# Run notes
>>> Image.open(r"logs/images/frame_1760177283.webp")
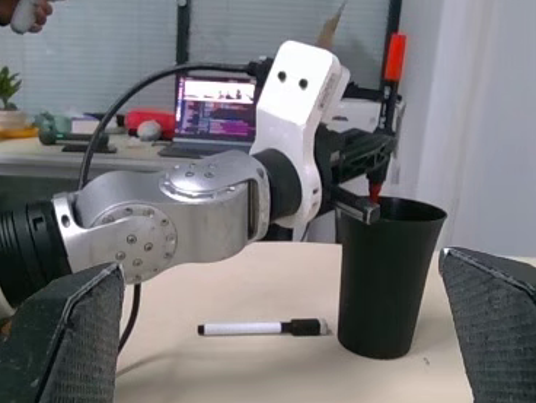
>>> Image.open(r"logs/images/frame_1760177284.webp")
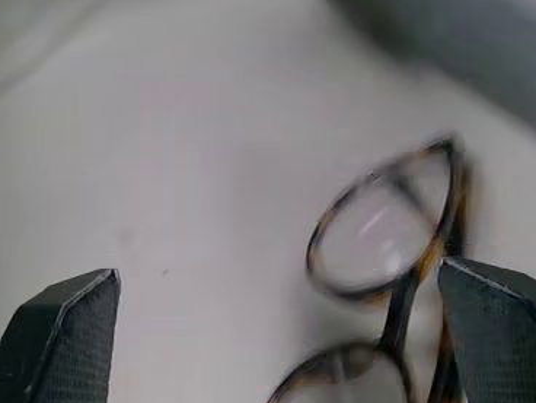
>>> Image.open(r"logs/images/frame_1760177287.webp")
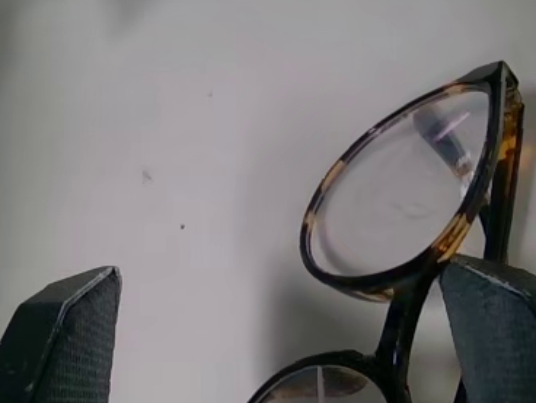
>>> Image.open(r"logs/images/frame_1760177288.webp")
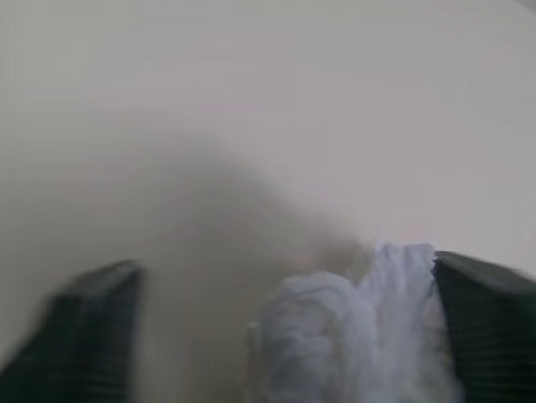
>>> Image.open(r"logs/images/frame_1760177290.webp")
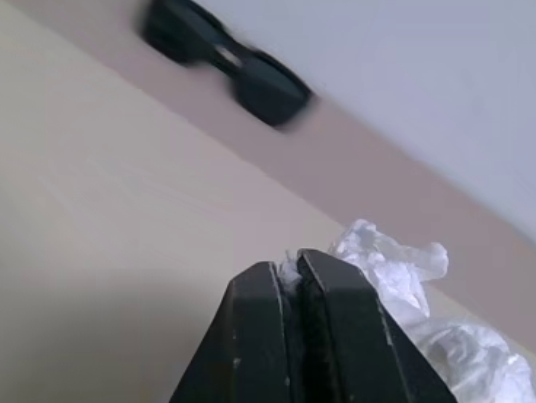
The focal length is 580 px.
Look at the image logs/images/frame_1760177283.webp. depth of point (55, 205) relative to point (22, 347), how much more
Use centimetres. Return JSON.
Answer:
{"value_cm": 25.8}
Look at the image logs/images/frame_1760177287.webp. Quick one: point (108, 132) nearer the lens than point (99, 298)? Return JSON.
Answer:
{"value": false}
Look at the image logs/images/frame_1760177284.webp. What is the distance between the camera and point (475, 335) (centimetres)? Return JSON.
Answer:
{"value_cm": 9.2}
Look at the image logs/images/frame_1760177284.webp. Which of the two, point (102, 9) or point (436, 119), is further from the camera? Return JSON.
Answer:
{"value": "point (102, 9)"}
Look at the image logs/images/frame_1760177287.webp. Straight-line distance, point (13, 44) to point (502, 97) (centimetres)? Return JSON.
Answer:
{"value_cm": 17.2}
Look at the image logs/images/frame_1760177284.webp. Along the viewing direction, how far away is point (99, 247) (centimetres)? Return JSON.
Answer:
{"value_cm": 18.3}
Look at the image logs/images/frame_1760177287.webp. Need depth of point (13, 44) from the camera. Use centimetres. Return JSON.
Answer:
{"value_cm": 21.2}
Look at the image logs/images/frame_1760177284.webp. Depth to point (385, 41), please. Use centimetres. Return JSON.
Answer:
{"value_cm": 21.9}
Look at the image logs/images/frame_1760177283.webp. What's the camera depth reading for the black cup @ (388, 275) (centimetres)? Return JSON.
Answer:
{"value_cm": 41.7}
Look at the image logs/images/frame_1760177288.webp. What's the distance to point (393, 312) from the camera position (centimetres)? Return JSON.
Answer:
{"value_cm": 9.3}
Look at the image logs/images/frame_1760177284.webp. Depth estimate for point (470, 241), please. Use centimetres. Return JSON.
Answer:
{"value_cm": 15.9}
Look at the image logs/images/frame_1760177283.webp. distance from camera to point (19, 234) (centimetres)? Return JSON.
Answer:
{"value_cm": 30.8}
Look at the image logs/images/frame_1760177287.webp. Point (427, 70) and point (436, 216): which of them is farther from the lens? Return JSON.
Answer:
{"value": "point (427, 70)"}
